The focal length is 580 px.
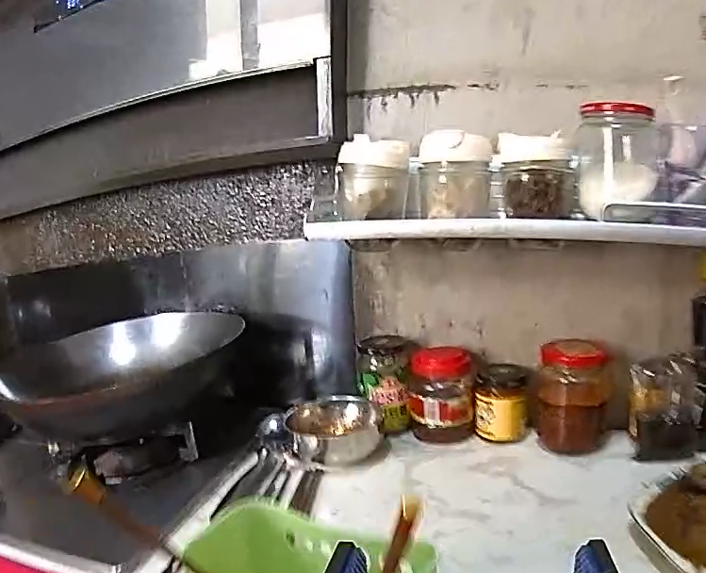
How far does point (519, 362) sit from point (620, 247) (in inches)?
8.04

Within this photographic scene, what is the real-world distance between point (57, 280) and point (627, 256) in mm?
944

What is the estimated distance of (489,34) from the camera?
684 millimetres

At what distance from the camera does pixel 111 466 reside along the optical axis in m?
0.665

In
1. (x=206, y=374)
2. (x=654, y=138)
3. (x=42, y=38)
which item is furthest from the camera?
(x=42, y=38)

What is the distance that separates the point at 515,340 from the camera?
74.2 cm

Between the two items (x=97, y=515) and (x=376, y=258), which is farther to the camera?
(x=376, y=258)

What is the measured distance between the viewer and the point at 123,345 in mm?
849

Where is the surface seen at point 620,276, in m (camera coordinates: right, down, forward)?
(0.333, -0.022, 0.680)

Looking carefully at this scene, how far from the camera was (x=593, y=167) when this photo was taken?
588 millimetres

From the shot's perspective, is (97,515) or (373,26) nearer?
(97,515)

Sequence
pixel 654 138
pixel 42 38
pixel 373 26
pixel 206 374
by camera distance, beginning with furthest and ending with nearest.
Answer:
pixel 42 38 > pixel 373 26 > pixel 206 374 > pixel 654 138

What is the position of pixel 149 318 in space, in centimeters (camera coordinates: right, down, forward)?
(-32.0, 3.7, 87.5)

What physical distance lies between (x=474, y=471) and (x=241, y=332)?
1.078 feet

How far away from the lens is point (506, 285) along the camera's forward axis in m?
0.733

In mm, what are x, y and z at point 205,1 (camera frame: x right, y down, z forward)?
(-220, -408, 736)

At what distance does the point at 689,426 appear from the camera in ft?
1.987

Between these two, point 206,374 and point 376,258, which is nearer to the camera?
point 206,374

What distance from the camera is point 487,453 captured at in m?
0.687

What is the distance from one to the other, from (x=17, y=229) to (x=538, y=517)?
1.044m

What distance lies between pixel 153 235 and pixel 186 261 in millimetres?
78

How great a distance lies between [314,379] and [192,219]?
310 millimetres

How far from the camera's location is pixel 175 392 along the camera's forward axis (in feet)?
2.073
